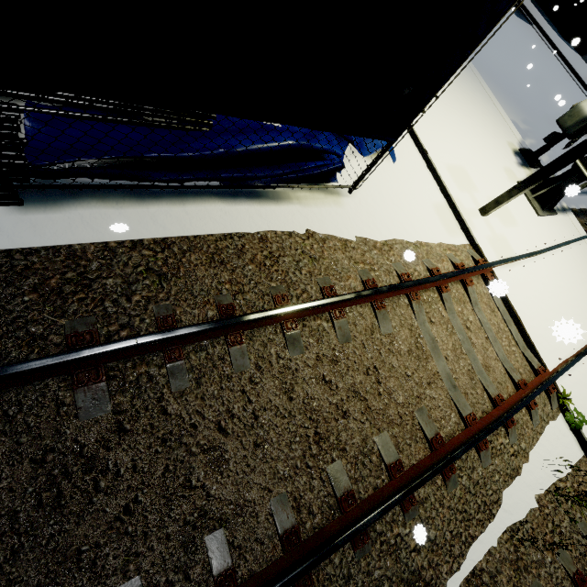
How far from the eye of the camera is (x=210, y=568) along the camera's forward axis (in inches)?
87.3

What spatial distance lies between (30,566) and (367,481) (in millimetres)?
2690

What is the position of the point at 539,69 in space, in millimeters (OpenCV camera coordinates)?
(12940, -11783, 15422)

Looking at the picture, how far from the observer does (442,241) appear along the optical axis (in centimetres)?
543

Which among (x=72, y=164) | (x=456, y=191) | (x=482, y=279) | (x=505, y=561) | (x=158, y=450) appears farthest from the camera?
(x=456, y=191)

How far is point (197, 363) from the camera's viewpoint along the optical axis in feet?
9.00

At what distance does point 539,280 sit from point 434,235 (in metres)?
2.75

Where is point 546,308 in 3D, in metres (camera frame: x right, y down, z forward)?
(4.98, 0.30, 5.78)

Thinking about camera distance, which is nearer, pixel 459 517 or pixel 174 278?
pixel 174 278

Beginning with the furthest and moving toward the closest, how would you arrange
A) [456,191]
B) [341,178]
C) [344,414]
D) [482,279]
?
1. [456,191]
2. [482,279]
3. [341,178]
4. [344,414]

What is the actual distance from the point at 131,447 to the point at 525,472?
16.5 ft

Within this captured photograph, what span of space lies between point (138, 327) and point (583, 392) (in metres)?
7.19

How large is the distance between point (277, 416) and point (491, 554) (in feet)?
10.2

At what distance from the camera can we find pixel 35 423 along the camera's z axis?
7.00 ft

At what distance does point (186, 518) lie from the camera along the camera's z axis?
2.29 m

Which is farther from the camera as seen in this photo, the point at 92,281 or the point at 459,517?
the point at 459,517

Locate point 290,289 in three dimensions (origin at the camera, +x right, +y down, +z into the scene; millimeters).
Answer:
(-38, -49, 3480)

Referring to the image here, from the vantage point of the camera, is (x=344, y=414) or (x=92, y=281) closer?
(x=92, y=281)

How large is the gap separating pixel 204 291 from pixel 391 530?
304 cm

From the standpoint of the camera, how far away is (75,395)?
2.26 meters

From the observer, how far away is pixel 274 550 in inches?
96.1

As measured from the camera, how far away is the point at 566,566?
3.65 meters

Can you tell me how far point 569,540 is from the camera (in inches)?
153
